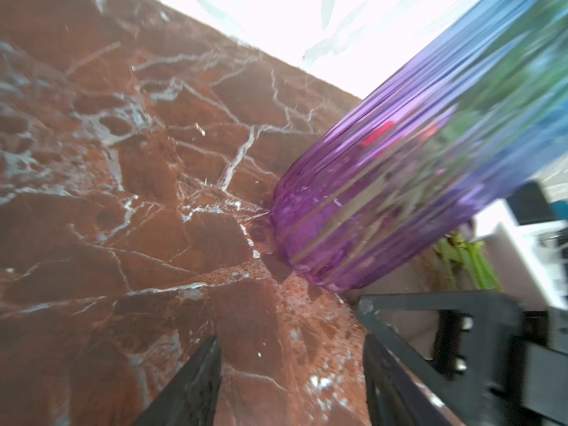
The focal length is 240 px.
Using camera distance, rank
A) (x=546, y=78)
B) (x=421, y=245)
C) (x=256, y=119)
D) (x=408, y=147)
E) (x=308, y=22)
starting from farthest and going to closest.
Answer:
(x=308, y=22), (x=256, y=119), (x=421, y=245), (x=408, y=147), (x=546, y=78)

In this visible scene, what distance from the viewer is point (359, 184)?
127mm

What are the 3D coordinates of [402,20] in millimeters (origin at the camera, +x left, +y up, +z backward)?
(-166, 252, -329)

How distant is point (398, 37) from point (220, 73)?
10.83 inches

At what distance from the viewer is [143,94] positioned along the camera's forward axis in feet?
0.655

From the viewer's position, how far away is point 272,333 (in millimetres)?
161

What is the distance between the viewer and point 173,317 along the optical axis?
14.0cm

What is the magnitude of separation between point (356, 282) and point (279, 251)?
62 millimetres

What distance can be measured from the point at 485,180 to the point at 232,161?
6.85 inches

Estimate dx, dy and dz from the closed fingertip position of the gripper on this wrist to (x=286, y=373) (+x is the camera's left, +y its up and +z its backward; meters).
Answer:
(0.000, -0.046, -0.060)

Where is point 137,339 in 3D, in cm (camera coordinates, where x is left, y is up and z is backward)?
(7.7, -6.3, -12.9)

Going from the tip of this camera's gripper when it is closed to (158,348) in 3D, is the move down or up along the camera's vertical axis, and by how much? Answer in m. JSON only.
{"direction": "down", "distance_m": 0.018}

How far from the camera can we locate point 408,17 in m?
0.327

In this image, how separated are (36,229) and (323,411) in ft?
0.636

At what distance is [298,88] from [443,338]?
0.291 metres

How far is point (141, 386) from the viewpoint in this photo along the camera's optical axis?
0.399ft

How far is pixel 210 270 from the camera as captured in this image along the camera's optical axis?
16.1cm

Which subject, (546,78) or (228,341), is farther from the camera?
(228,341)

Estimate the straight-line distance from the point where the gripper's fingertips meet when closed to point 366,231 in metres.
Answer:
0.073

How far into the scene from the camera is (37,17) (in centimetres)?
18.7

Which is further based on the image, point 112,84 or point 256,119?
point 256,119

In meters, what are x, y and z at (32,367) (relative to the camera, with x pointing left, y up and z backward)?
(0.111, -0.064, -0.109)

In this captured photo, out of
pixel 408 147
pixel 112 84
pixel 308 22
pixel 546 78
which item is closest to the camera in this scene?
pixel 546 78

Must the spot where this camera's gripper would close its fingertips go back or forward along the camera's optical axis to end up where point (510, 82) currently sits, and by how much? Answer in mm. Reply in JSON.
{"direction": "back", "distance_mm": 18}

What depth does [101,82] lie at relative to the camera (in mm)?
187

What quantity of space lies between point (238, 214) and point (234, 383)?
0.342 ft

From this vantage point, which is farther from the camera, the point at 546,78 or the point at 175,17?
the point at 175,17
